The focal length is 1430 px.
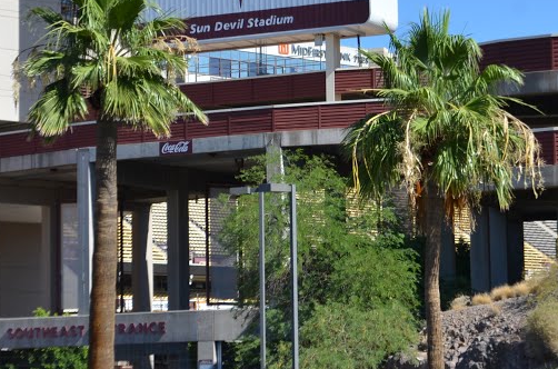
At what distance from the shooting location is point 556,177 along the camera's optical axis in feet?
159

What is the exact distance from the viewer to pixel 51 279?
236ft

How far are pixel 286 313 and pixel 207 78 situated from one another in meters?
31.9

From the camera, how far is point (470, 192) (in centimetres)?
2763

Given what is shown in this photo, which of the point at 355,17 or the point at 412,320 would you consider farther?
the point at 355,17

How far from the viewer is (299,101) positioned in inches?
2346

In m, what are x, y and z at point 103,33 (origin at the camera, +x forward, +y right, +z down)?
(24.84, -3.03, -2.61)

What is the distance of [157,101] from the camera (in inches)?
988

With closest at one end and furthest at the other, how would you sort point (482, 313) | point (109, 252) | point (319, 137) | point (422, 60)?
point (109, 252)
point (422, 60)
point (482, 313)
point (319, 137)

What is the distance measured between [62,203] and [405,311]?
33216 mm

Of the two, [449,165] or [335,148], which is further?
[335,148]

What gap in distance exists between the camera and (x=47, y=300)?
7652 centimetres

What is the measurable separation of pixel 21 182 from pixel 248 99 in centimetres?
1469

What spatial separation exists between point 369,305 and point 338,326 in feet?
6.74

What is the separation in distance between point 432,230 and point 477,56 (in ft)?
12.3

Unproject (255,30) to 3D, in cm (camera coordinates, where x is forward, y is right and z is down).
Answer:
(5638, -95, -608)

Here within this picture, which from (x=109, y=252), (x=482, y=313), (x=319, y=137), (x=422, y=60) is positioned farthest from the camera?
(x=319, y=137)

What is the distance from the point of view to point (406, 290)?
150ft

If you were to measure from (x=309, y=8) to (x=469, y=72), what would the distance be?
93.4ft

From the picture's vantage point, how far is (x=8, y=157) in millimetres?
62899

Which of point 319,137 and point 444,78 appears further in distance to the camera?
point 319,137

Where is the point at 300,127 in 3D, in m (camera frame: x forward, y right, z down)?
(54.15, 0.82, -2.17)

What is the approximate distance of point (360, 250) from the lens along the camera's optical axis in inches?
1787
